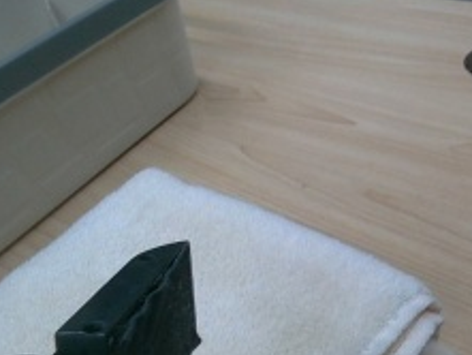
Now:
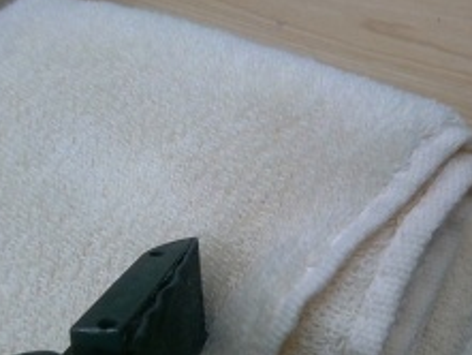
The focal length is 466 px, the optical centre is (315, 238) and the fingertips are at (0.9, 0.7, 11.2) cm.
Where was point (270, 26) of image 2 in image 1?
[296, 188]
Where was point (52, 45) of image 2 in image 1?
[168, 215]
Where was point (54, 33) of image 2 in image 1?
[170, 207]
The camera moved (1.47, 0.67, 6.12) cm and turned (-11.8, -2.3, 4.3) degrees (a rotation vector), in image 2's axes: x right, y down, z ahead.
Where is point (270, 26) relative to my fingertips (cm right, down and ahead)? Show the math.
Same point in image 1: (296, 188)
Lens distortion: small
Corrected for the turn = (296, 188) rotated by (11.8, 2.3, -4.3) degrees = (307, 88)
Parallax in y = 88 - 26 = 62 px
Pixels from centre = 88 - 238 = -150 px
Depth = (focal length * move down - pixels from centre * move ahead) / parallax = (466 * 0.67 - (-150) * 6.12) / 62 = (312.22 - (-918)) / 62 = 1230.22 / 62 = 19.8 cm
Right of the camera = (x - centre x) * depth / focal length = (270 - 315) * 19.8 / 466 = -1.9 cm
Down from the camera = (y - centre y) * depth / focal length = (26 - 238) * 19.8 / 466 = -9.0 cm
Offset = (right, down, depth) - fingertips = (-1.9, -9.0, 19.8) - (0.9, 0.7, 11.2) = (-2.8, -9.7, 8.6) cm
Between the fingers? no
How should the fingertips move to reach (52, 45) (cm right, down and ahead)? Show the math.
Same point in image 1: (168, 215)
Lens distortion: small
Corrected for the turn = (168, 215) rotated by (11.8, 2.3, -4.3) degrees = (179, 128)
Parallax in x = 179 - 52 = 127 px
Pixels from centre = 179 - 315 = -136 px
Depth = (focal length * move right - pixels from centre * move ahead) / parallax = (466 * 1.47 - (-136) * 6.12) / 127 = (685.02 - (-832.32)) / 127 = 1517.34 / 127 = 11.9 cm
Right of the camera = (x - centre x) * depth / focal length = (52 - 315) * 11.9 / 466 = -6.7 cm
Down from the camera = (y - centre y) * depth / focal length = (45 - 238) * 11.9 / 466 = -4.9 cm
Offset = (right, down, depth) - fingertips = (-6.7, -4.9, 11.9) - (0.9, 0.7, 11.2) = (-7.6, -5.6, 0.7) cm
Between the fingers? no
